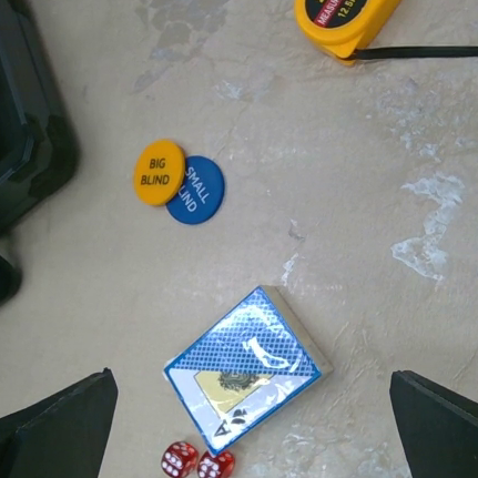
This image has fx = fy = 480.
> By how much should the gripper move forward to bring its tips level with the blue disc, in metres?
0.192 m
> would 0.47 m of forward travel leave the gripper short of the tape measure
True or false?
False
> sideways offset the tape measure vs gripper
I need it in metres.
0.053 m to the right
